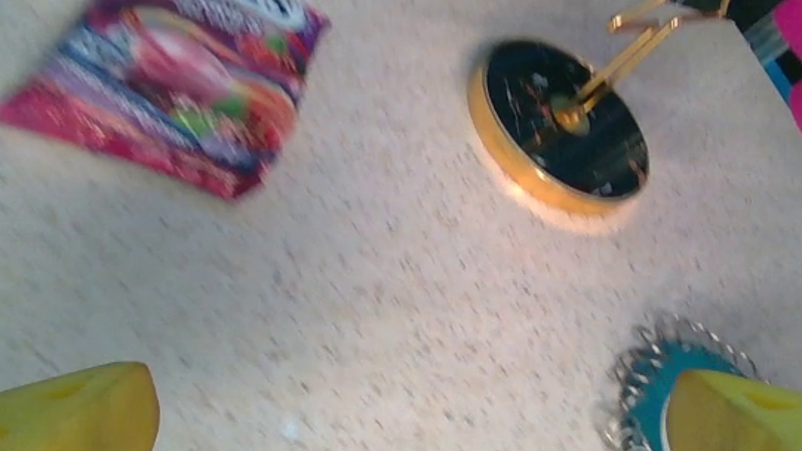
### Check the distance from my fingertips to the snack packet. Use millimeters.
Around 243 millimeters, I'd say.

